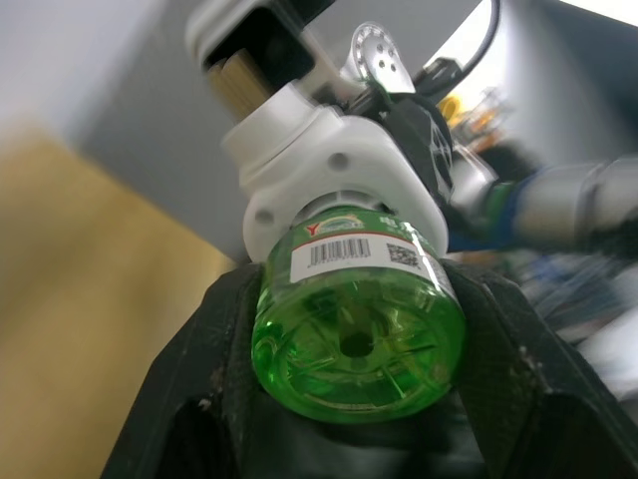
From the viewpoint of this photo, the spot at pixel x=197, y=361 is 6 cm away.
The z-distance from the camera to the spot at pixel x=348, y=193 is 11 cm.
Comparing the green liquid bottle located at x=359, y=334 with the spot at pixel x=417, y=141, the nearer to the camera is the green liquid bottle located at x=359, y=334.
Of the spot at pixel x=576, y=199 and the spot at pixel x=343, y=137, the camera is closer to the spot at pixel x=343, y=137.
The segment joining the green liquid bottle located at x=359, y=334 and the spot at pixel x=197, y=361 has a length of 3 cm.
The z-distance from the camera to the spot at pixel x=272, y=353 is 8 cm.
